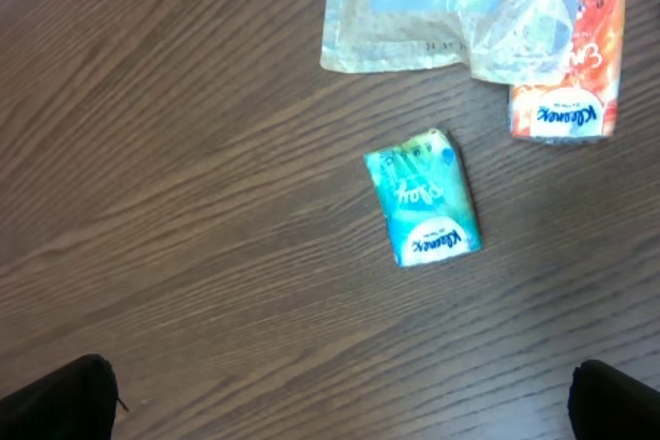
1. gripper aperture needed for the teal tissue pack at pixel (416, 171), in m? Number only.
0.049
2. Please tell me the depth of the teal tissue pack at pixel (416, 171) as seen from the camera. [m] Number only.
0.270
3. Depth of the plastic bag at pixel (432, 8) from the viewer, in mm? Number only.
259
